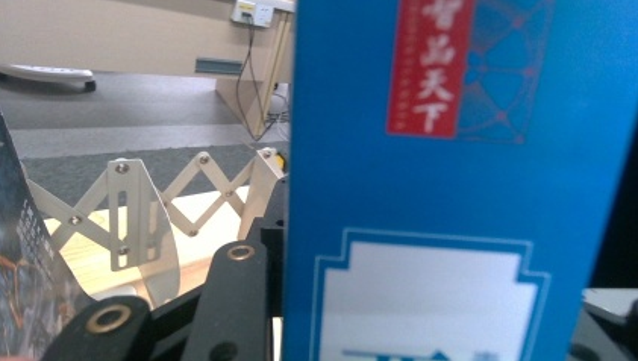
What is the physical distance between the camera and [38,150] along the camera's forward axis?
4.139ft

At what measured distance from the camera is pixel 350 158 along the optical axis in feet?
0.169

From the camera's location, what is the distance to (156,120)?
166.3 cm

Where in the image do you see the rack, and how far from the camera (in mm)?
(135, 219), 298 mm

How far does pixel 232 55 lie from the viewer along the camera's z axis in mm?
1485

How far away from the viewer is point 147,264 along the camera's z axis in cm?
30.3

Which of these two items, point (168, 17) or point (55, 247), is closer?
point (55, 247)

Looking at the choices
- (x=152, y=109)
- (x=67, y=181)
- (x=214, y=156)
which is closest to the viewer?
(x=67, y=181)

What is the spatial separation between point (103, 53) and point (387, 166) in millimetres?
1486

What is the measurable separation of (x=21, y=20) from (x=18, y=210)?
48.49 inches

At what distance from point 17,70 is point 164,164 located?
2.494 feet

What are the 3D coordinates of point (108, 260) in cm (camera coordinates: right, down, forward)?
(-22.8, 8.6, 35.4)

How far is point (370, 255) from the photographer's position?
0.057 metres

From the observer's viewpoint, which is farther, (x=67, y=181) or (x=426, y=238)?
(x=67, y=181)

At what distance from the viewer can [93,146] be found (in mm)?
1369

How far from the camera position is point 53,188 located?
3.752 ft

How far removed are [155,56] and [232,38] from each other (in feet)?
1.077

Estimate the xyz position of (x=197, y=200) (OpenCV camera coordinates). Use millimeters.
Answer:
(-172, 29, 469)
